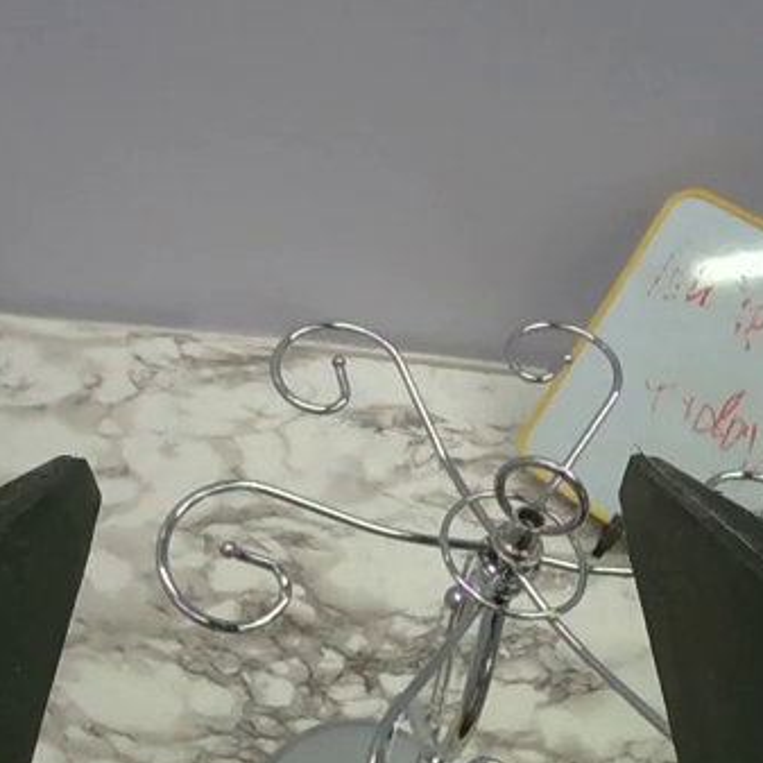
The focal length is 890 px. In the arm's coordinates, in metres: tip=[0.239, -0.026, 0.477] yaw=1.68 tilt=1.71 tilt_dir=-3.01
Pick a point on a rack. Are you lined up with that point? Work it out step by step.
Rack: at (508, 549)
Where the gripper would land if lowered vertically: below the image
Gap right in the image ≈ 0.078 m
Gap up in the image ≈ 0.094 m
Image right, in the arm's axes = (cos(yaw), sin(yaw)) = (cos(1.68), sin(1.68)) = (-0.109, 0.994)
Image up, in the arm's axes = (-sin(yaw), cos(yaw)) = (-0.994, -0.109)
Move = gap right * image right + gap up * image up = 0.078 * (-0.109, 0.994) + 0.094 * (-0.994, -0.109) = (-0.102, 0.067) m
New position = tip + move = (0.239, -0.026) + (-0.102, 0.067) = (0.137, 0.041) m
Length of the move = sqrt((-0.102)^2 + 0.067^2) = 0.122 m
Lined up (within 0.02 m)? 0.122 >= 0.02, so no
